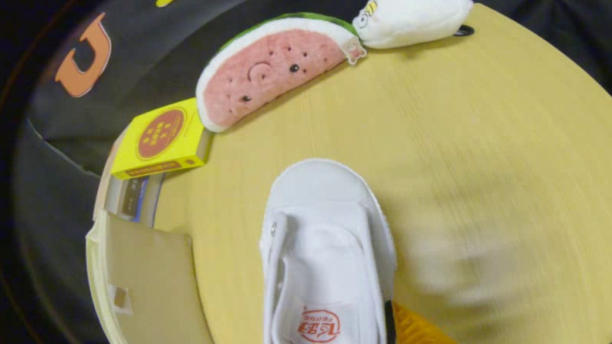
Q: If you measured straight from the white shoe at column 327, row 261 to the table at column 519, row 168 with a ruler, what would you get (centimeters)?
A: 20.5
Q: Tell me how far into the scene the table at column 519, row 168 sits, measured from the camera. I need it in centimeters.
A: 17.4
Q: How far into the scene is the white shoe at column 327, row 261, counting from the camera (centimeters)?
A: 13.4
Q: Tell me the distance from the camera to the point at column 535, row 330. I need it in centimeters.
A: 9.4
Q: Looking at this photo, would you say the point at column 234, row 96 is nearer to the camera than the point at column 206, row 295?
A: no
Q: What is the distance between the camera and the point at column 410, row 271 (centimeters)?
A: 18.7
Q: Is the point at column 507, row 323 less than 30 cm away from where the picture was taken?
A: yes
